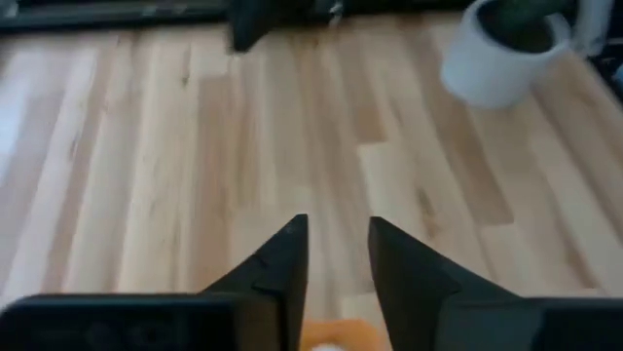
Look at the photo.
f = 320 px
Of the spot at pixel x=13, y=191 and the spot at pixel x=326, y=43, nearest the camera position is the spot at pixel x=13, y=191.
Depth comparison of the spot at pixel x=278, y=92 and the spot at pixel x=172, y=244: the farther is the spot at pixel x=278, y=92.
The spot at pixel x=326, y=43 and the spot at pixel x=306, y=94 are 8.8 cm apart.
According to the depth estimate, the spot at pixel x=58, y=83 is 35.7 cm from the camera.
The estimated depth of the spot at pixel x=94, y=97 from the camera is 34.9 cm.
